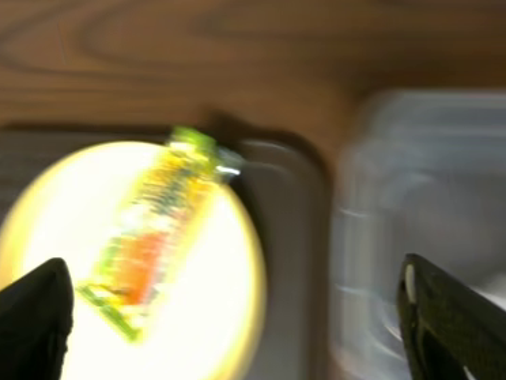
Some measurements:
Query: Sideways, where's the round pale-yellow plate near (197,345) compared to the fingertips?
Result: left: 1.8 centimeters
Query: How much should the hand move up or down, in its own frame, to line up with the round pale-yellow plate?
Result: down: 15.9 centimeters
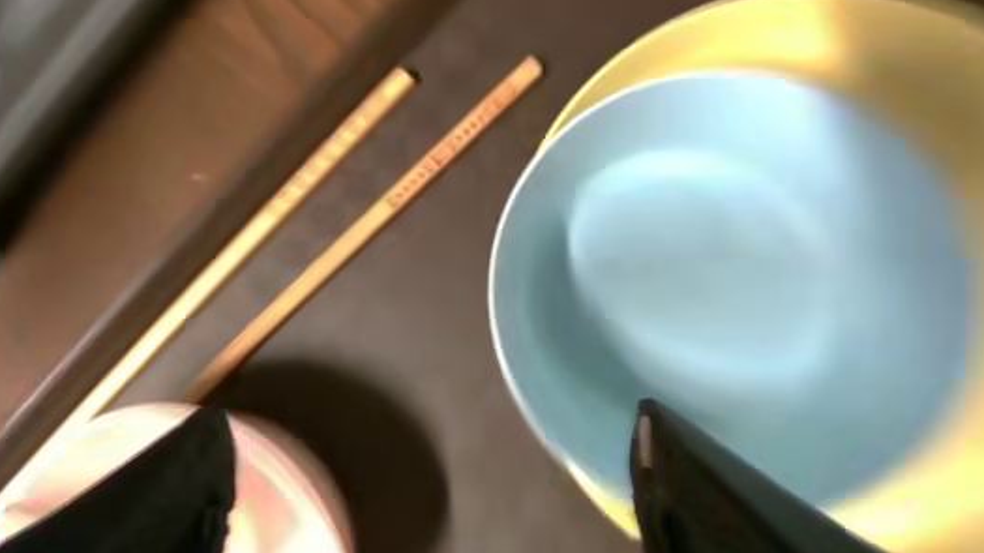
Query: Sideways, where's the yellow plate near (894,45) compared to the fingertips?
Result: right: 14.6 centimeters
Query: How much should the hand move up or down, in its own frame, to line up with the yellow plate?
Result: up: 4.7 centimeters
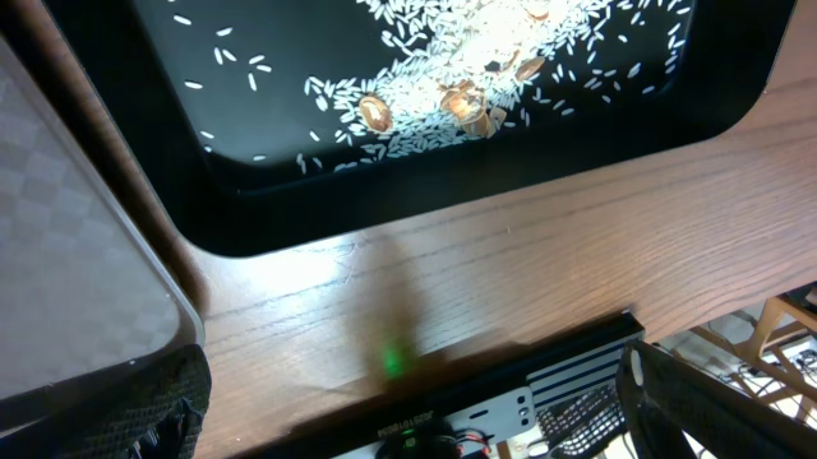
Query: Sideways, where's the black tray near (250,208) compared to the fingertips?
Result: left: 7.6 centimeters
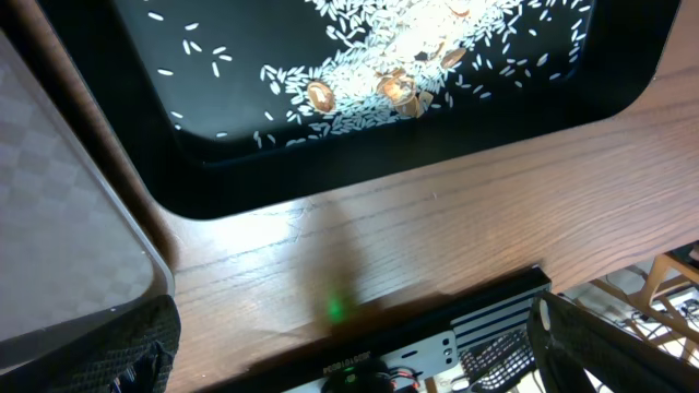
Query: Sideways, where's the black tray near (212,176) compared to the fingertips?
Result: left: 7.7 centimeters
